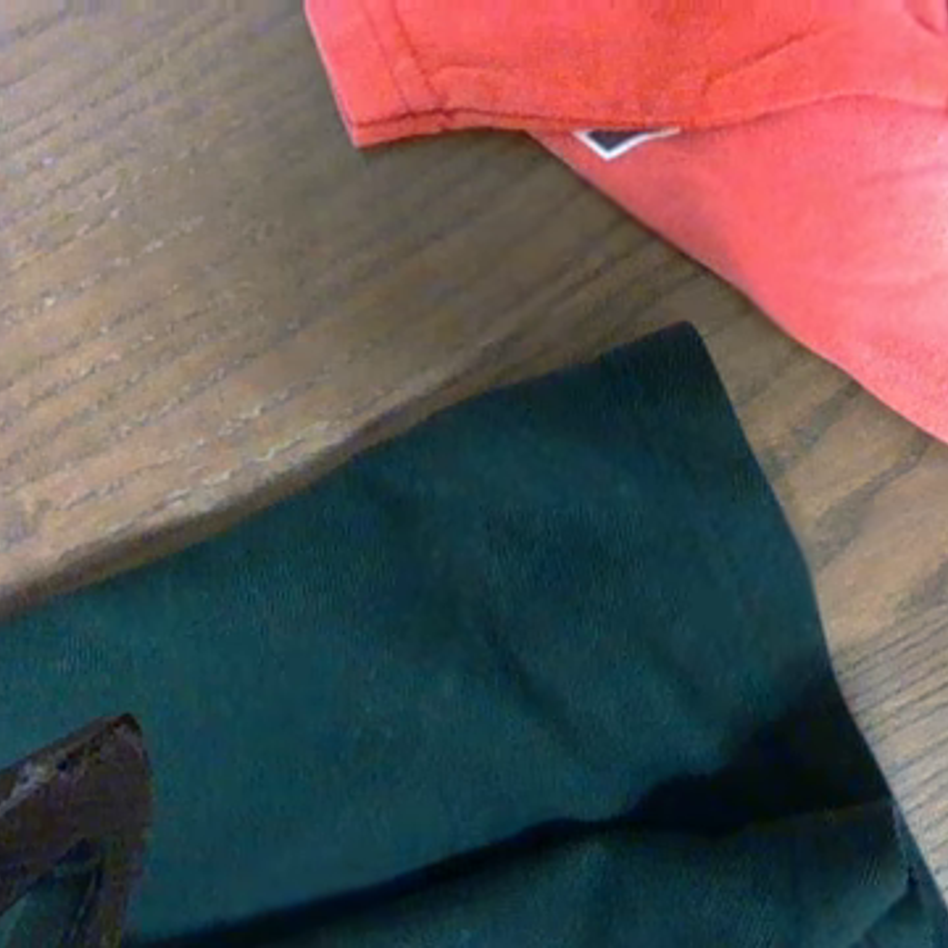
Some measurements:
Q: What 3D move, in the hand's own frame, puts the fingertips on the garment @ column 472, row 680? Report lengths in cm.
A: left: 2 centimeters, down: 4 centimeters, forward: 7 centimeters
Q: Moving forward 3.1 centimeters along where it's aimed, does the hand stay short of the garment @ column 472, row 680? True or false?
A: true
